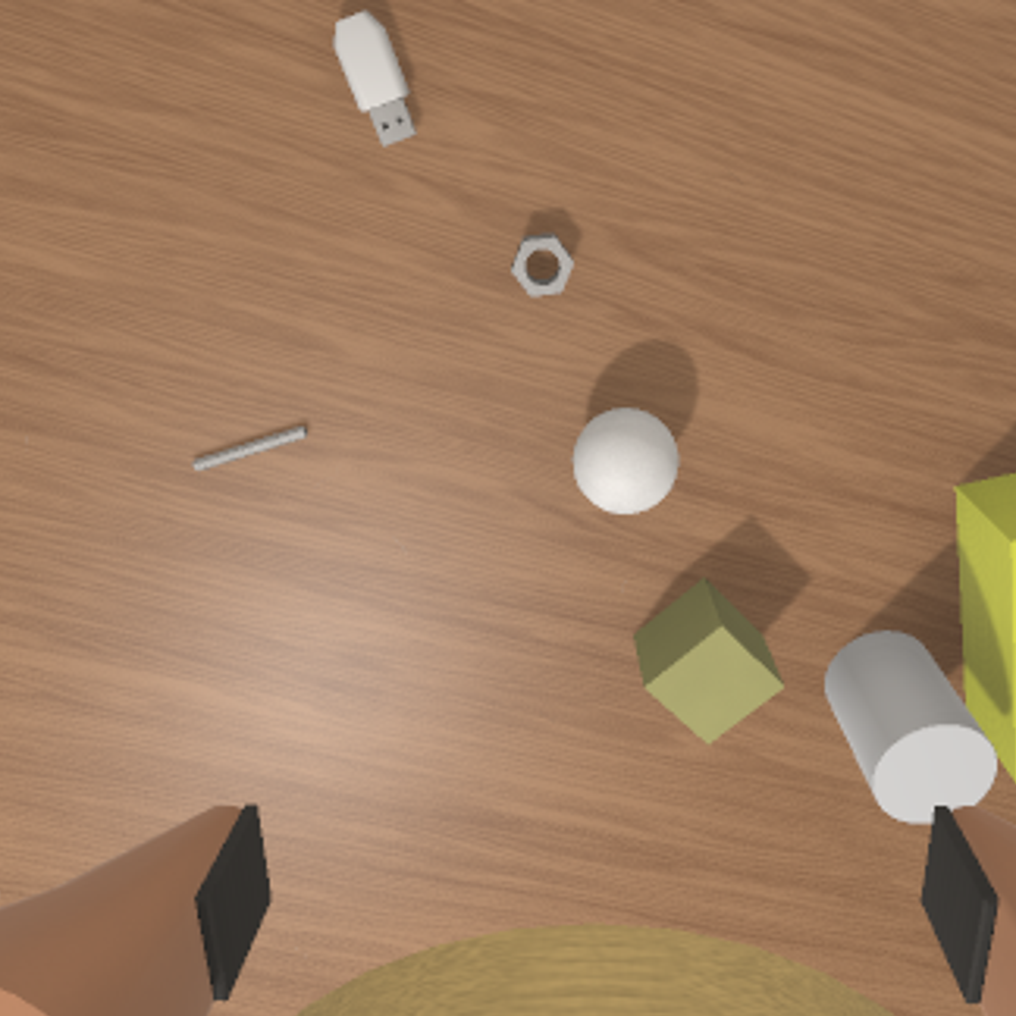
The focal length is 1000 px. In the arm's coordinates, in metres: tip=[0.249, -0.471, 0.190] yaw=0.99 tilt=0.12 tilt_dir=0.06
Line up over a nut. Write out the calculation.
Nut: pixel (544, 283)
Spot straight below the gripper: (543, 341)
Offset right in the image ≈ 0.000 m
Offset up in the image ≈ 0.023 m
Image right, in the arm's axes = (cos(yaw), sin(yaw)) = (cos(0.99), sin(0.99)) = (0.549, 0.836)
Image up, in the arm's axes = (-sin(yaw), cos(yaw)) = (-0.836, 0.549)
Move = offset right * image right + offset up * image up = 0.000 * (0.549, 0.836) + 0.023 * (-0.836, 0.549) = (-0.019, 0.013) m
Goal = tip + move = (0.249, -0.471) + (-0.019, 0.013) = (0.230, -0.458) m
Length of the move = sqrt((-0.019)^2 + 0.013^2) = 0.023 m
Lined up before moving (within 0.02 m)? 0.023 >= 0.02, so no
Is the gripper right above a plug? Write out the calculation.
Plug: pixel (374, 76)
Spot straight below the gripper: (543, 341)
Offset right in the image ≈ -0.053 m
Offset up in the image ≈ 0.090 m
Image right, in the arm's axes = (cos(yaw), sin(yaw)) = (cos(0.99), sin(0.99)) = (0.549, 0.836)
Image up, in the arm's axes = (-sin(yaw), cos(yaw)) = (-0.836, 0.549)
Move = offset right * image right + offset up * image up = -0.053 * (0.549, 0.836) + 0.090 * (-0.836, 0.549) = (-0.104, 0.005) m
Goal = tip + move = (0.249, -0.471) + (-0.104, 0.005) = (0.145, -0.466) m
Length of the move = sqrt((-0.104)^2 + 0.005^2) = 0.104 m
Lined up (within 0.02 m)? 0.104 >= 0.02, so no
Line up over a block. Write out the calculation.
Block: pixel (707, 663)
Spot straight below the gripper: (543, 341)
Offset right in the image ≈ 0.061 m
Offset up in the image ≈ -0.119 m
Image right, in the arm's axes = (cos(yaw), sin(yaw)) = (cos(0.99), sin(0.99)) = (0.549, 0.836)
Image up, in the arm's axes = (-sin(yaw), cos(yaw)) = (-0.836, 0.549)
Move = offset right * image right + offset up * image up = 0.061 * (0.549, 0.836) + (-0.119) * (-0.836, 0.549) = (0.133, -0.014) m
Goal = tip + move = (0.249, -0.471) + (0.133, -0.014) = (0.382, -0.485) m
Length of the move = sqrt(0.133^2 + (-0.014)^2) = 0.134 m
Lined up before moving (within 0.02 m)? 0.134 >= 0.02, so no
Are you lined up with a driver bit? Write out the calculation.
Driver bit: pixel (249, 449)
Spot straight below the gripper: (543, 341)
Offset right in the image ≈ -0.113 m
Offset up in the image ≈ -0.039 m
Image right, in the arm's axes = (cos(yaw), sin(yaw)) = (cos(0.99), sin(0.99)) = (0.549, 0.836)
Image up, in the arm's axes = (-sin(yaw), cos(yaw)) = (-0.836, 0.549)
Move = offset right * image right + offset up * image up = -0.113 * (0.549, 0.836) + (-0.039) * (-0.836, 0.549) = (-0.029, -0.116) m
Goal = tip + move = (0.249, -0.471) + (-0.029, -0.116) = (0.220, -0.587) m
Length of the move = sqrt((-0.029)^2 + (-0.116)^2) = 0.120 m
Lined up (within 0.02 m)? 0.120 >= 0.02, so no
